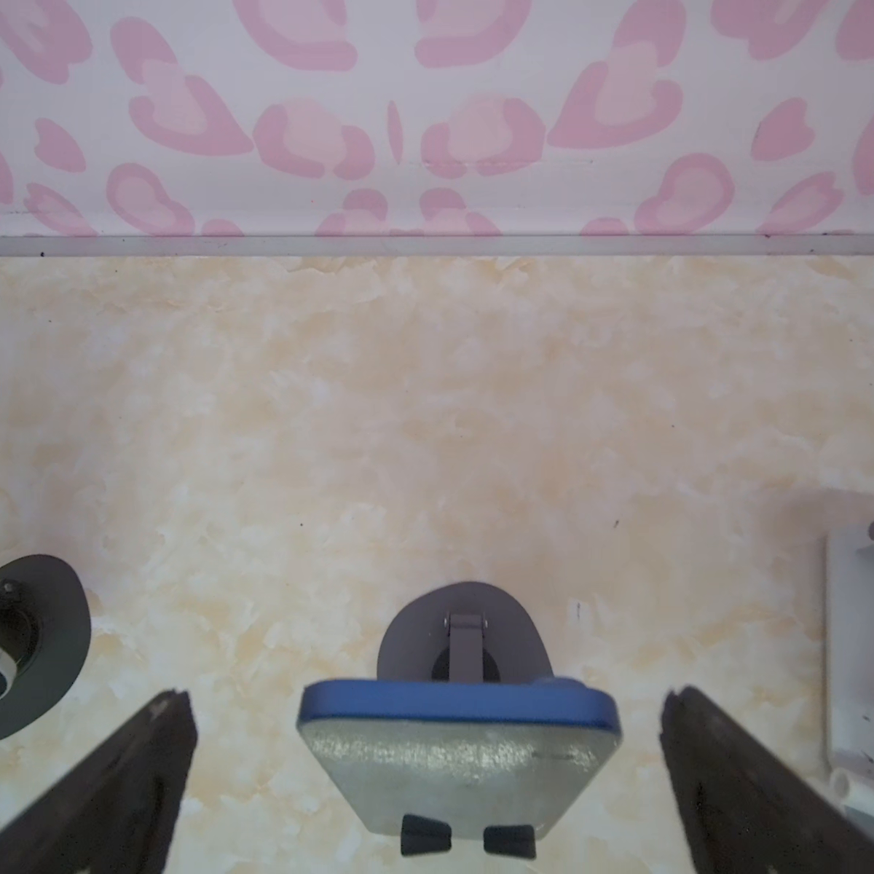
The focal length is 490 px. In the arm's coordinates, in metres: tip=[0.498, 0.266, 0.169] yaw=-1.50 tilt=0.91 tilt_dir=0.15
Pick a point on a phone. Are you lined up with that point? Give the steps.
Phone: at (459, 745)
Where the gripper would land if lowered straight down: (420, 716)
Error right in the picture ≈ 0.007 m
Error up in the picture ≈ -0.005 m
Picture right, in the arm's axes = (cos(yaw), sin(yaw)) = (cos(-1.50), sin(-1.50)) = (0.071, -0.997)
Picture up, in the arm's axes = (-sin(yaw), cos(yaw)) = (0.997, 0.071)
Move = error right × picture right + error up × picture up = 0.007 × (0.071, -0.997) + (-0.005) × (0.997, 0.071) = (-0.004, -0.007) m
Target = tip + move = (0.498, 0.266) + (-0.004, -0.007) = (0.494, 0.259) m
Distance to move = √((-0.004)² + (-0.007)²) = 0.008 m
Lined up (within 0.02 m)? 0.008 < 0.02, so yes
